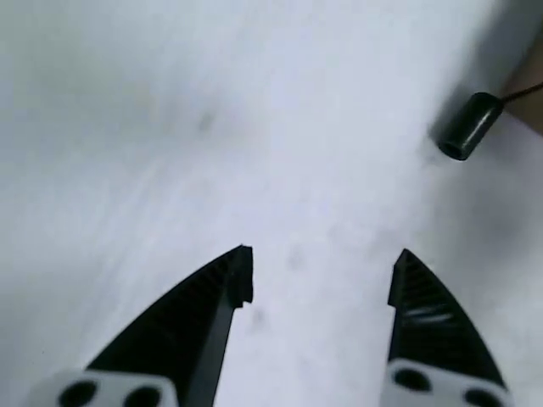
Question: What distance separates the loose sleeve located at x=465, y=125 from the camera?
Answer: Roughly 8.0 inches.

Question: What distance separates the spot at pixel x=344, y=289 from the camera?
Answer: Roughly 8.2 inches.

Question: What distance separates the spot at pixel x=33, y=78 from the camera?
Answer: Roughly 7.7 inches.

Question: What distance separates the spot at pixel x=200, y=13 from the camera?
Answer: Roughly 8.1 inches.

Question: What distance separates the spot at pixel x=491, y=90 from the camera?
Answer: Roughly 8.8 inches.

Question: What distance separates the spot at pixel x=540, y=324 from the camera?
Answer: Roughly 8.7 inches.

